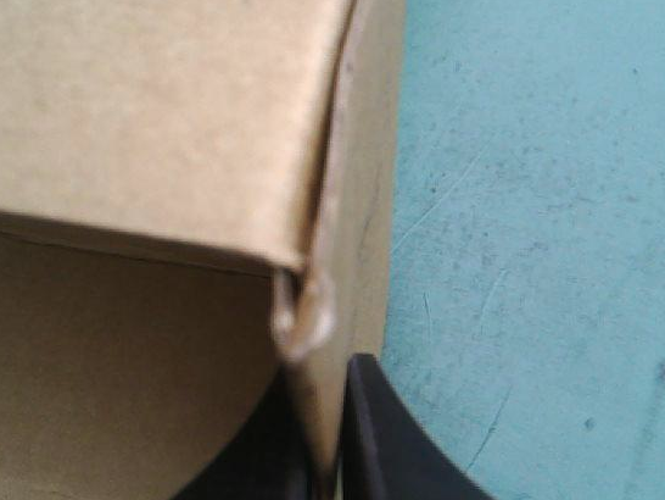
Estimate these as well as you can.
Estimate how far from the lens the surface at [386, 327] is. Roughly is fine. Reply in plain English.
The surface at [386, 327] sits about 259 mm away.
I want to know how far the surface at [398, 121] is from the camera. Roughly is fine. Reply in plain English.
The depth is 296 mm.
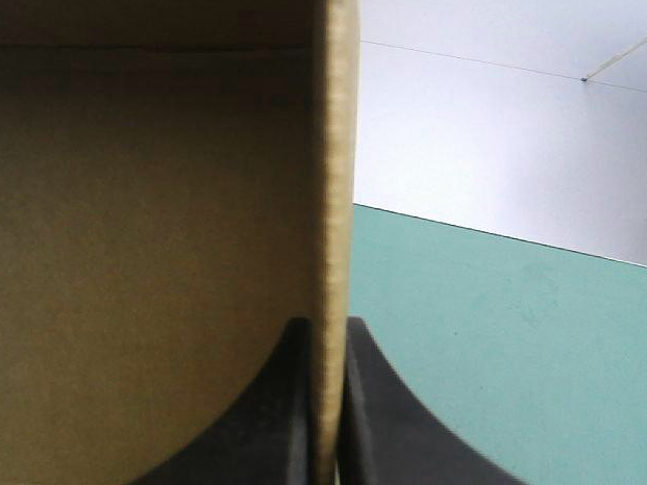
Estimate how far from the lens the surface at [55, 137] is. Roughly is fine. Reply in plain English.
The surface at [55, 137] sits about 183 mm away.
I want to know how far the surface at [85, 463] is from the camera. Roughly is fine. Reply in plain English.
The depth is 195 mm.
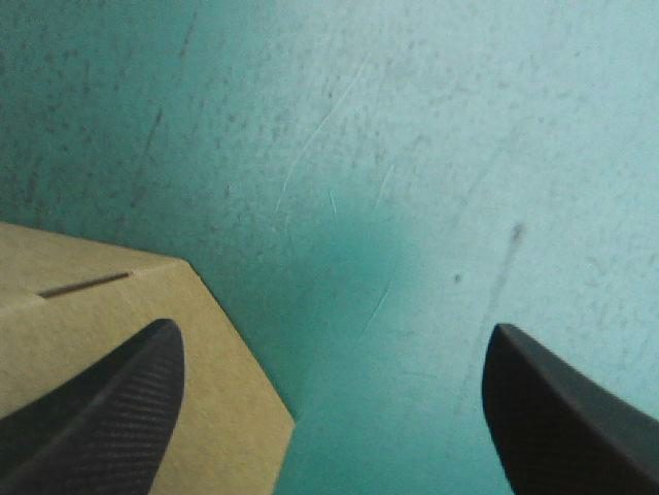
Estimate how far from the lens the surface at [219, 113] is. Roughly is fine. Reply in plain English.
The surface at [219, 113] sits about 265 mm away.
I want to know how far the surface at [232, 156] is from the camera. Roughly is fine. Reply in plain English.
The depth is 266 mm.
